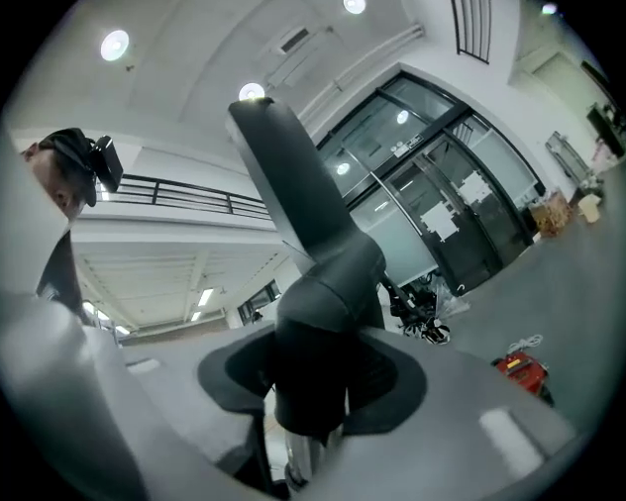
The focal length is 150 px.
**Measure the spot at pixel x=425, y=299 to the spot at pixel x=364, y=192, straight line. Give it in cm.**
It comes to 236.4 cm.

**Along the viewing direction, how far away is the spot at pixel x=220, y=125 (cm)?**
I'd say 254.4 cm.

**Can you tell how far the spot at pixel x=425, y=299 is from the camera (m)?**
Approximately 2.274 m.

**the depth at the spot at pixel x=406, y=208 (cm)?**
The spot at pixel x=406, y=208 sits about 236.6 cm away.

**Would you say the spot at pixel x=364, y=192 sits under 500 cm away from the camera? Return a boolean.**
true

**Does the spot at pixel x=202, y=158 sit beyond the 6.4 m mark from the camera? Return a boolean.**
false

